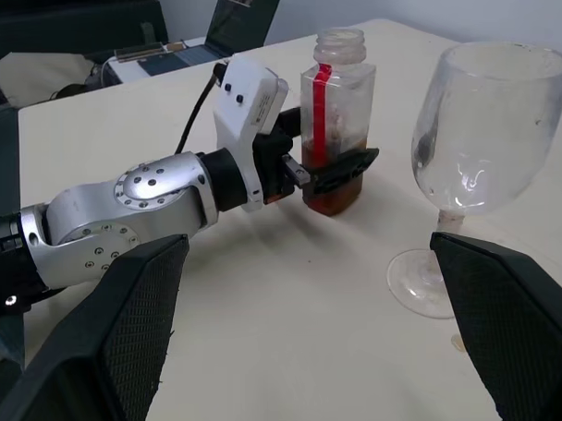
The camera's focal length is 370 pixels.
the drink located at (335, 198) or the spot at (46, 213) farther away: drink located at (335, 198)
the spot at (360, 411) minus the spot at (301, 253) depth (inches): -3.9
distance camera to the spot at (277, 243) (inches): 13.2
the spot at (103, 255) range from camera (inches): 9.5
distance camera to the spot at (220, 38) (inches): 40.1
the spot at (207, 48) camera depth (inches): 39.6
